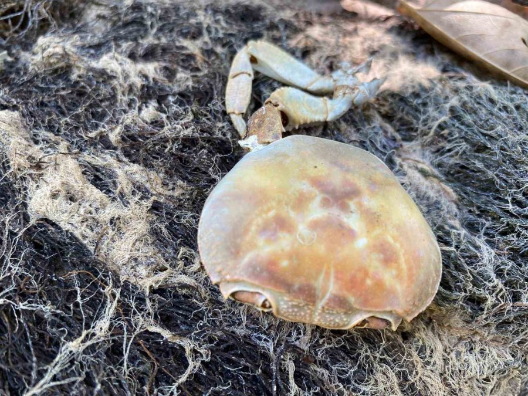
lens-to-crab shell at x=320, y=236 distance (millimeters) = 148
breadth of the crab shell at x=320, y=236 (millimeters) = 58
